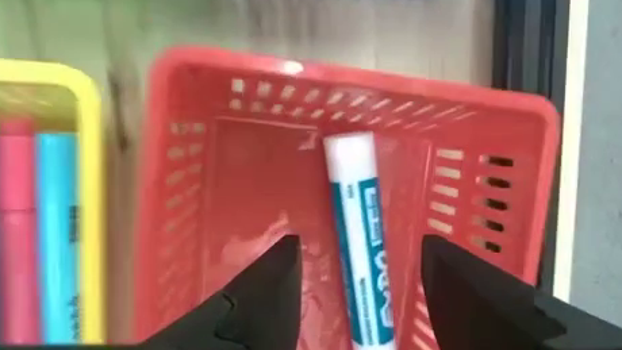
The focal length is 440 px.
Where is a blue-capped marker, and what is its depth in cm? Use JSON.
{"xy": [361, 265], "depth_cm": 15.6}
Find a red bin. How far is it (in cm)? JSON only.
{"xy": [210, 131], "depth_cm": 15.5}
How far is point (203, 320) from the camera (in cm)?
6.4
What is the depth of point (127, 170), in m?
0.16
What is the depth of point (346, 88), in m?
0.12
